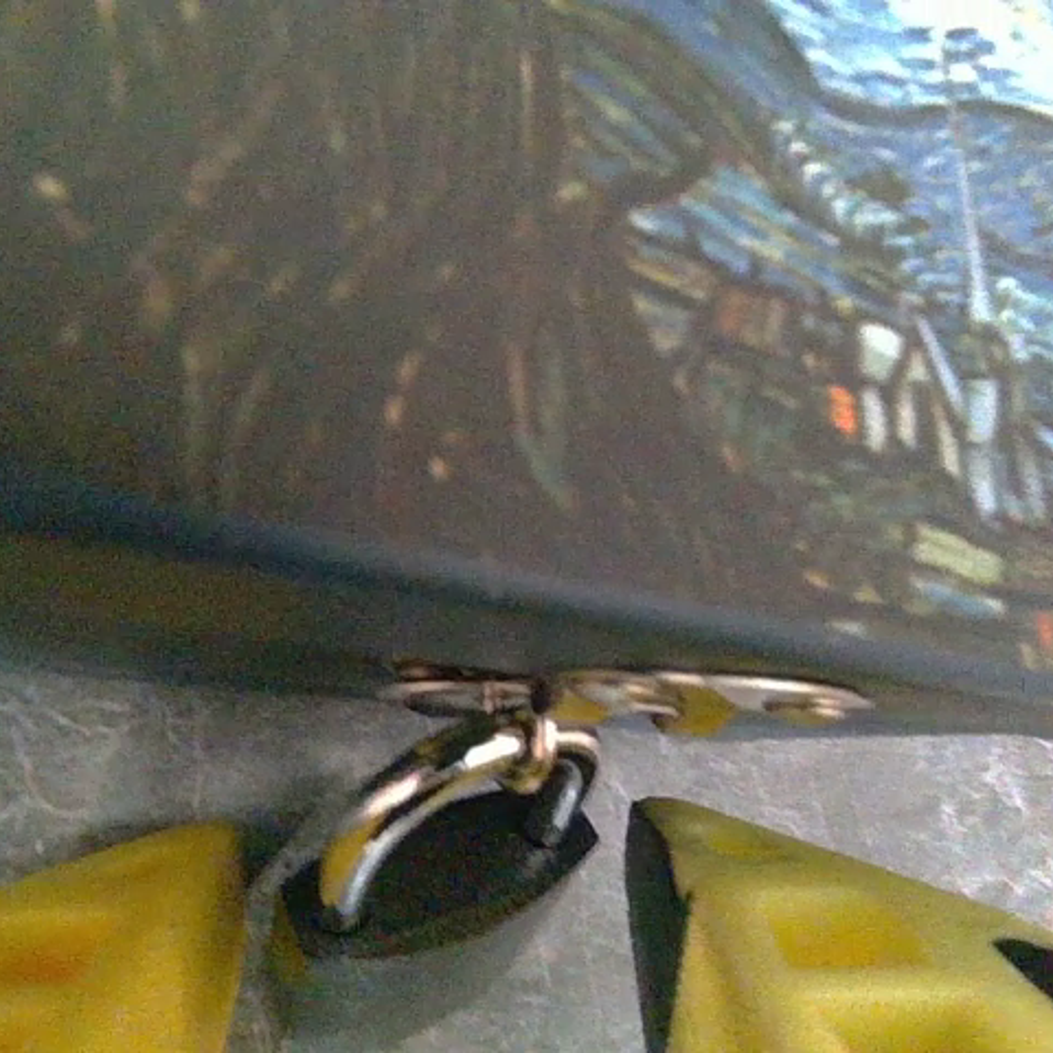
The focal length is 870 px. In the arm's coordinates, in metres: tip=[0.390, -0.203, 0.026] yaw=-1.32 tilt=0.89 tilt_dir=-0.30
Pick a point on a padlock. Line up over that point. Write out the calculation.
Padlock: at (437, 876)
Spot straight below the gripper: (445, 847)
Error right in the image ~ -0.010 m
Error up in the image ~ -0.002 m
Image right, in the arm's axes = (cos(yaw), sin(yaw)) = (cos(-1.32), sin(-1.32)) = (0.248, -0.969)
Image up, in the arm's axes = (-sin(yaw), cos(yaw)) = (0.969, 0.248)
Move = error right * image right + error up * image up = -0.010 * (0.248, -0.969) + (-0.002) * (0.969, 0.248) = (-0.004, 0.009) m
New position = tip + move = (0.390, -0.203) + (-0.004, 0.009) = (0.386, -0.194) m
Distance to move = sqrt((-0.004)**2 + 0.009**2) = 0.010 m
Lined up already (within 0.02 m)? 0.010 < 0.02, so yes
